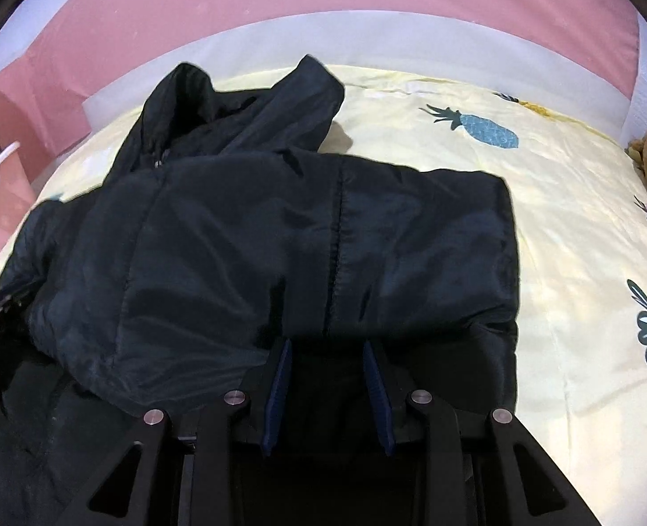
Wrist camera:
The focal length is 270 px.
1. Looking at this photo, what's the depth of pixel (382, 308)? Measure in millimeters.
Pixel (382, 308) sits about 111 millimeters away.
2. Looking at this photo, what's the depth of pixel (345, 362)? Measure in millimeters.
Pixel (345, 362) sits about 109 millimeters away.
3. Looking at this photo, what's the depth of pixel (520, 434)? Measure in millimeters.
Pixel (520, 434) sits about 47 millimeters away.
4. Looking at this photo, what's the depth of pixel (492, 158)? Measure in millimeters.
Pixel (492, 158) sits about 293 millimeters away.
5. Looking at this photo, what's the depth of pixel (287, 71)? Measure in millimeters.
Pixel (287, 71) sits about 500 millimeters away.
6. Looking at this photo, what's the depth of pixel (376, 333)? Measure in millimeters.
Pixel (376, 333) sits about 109 millimeters away.
